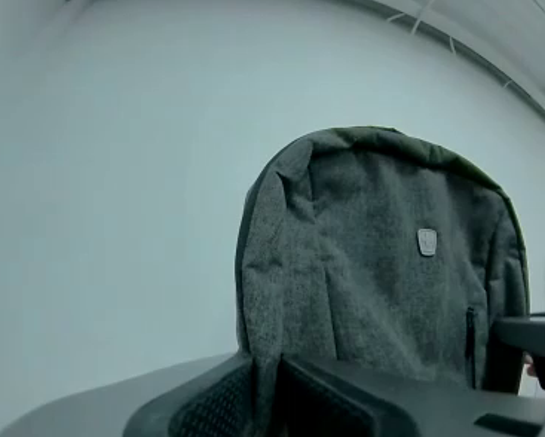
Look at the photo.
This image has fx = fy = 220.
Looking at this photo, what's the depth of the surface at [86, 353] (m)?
I'd estimate 0.410 m.
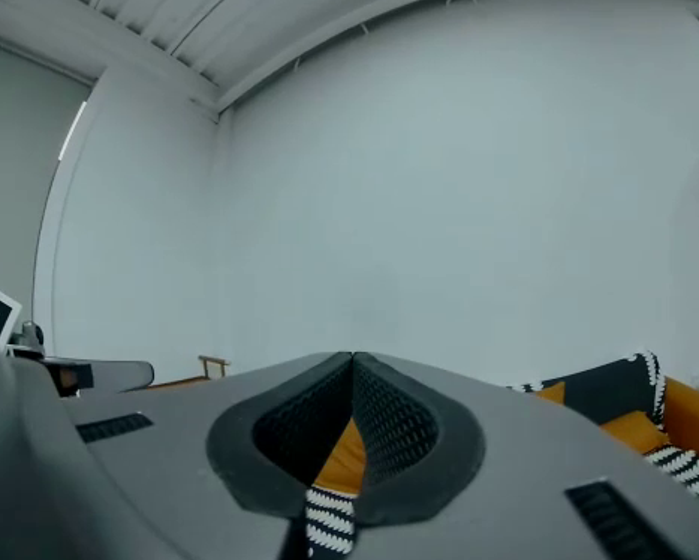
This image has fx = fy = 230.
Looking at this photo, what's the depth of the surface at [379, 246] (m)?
I'd estimate 0.938 m.
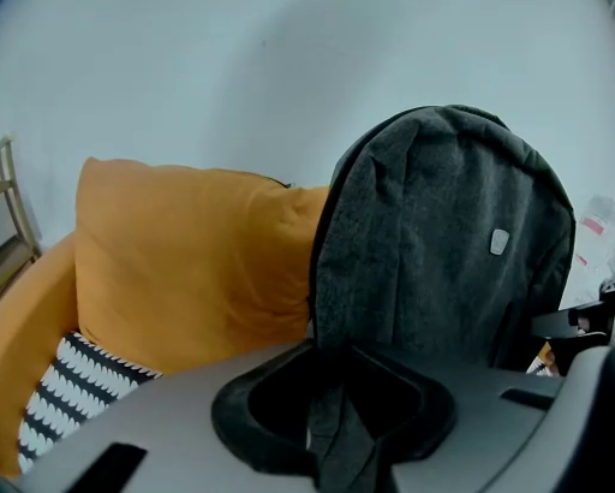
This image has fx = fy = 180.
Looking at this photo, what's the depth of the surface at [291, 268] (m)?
I'd estimate 0.260 m.
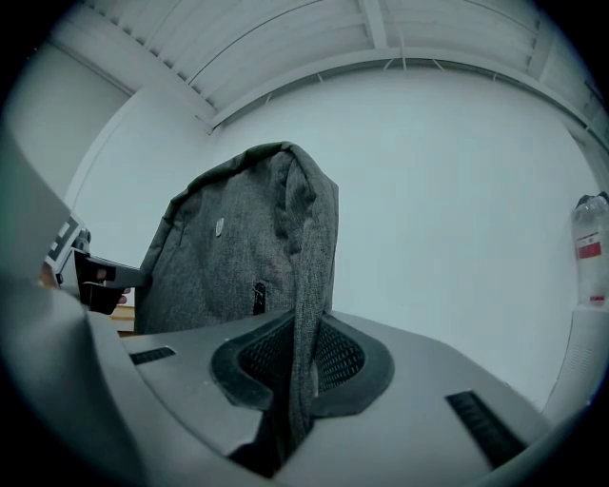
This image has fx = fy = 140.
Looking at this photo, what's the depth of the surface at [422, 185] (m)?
I'd estimate 0.434 m.
